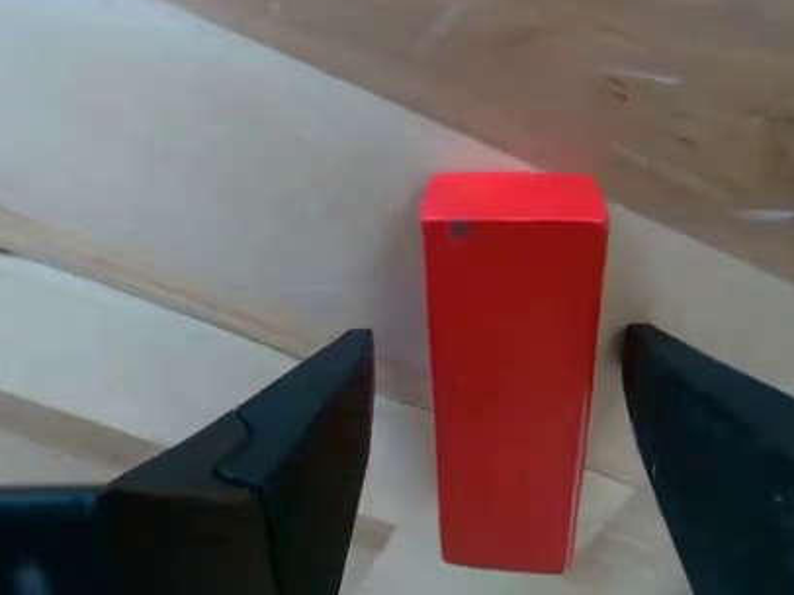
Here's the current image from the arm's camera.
my fingertips and the red block seen at column 517, row 378: how far apart? [metres]
0.018 m
